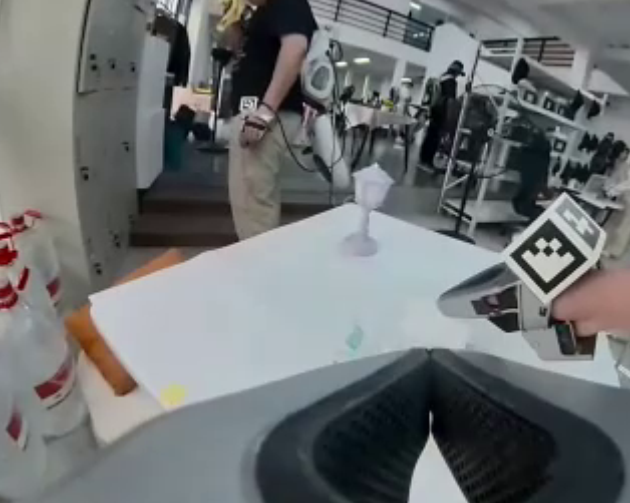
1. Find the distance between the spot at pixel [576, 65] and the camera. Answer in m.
about 2.648 m
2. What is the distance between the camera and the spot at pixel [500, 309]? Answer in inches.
about 10.9 in
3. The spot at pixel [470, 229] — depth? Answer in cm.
about 271.9 cm
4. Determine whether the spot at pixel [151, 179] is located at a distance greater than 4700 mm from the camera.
no
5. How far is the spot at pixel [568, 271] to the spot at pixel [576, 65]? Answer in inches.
about 192.8 in
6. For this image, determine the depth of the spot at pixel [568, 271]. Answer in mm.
about 200 mm
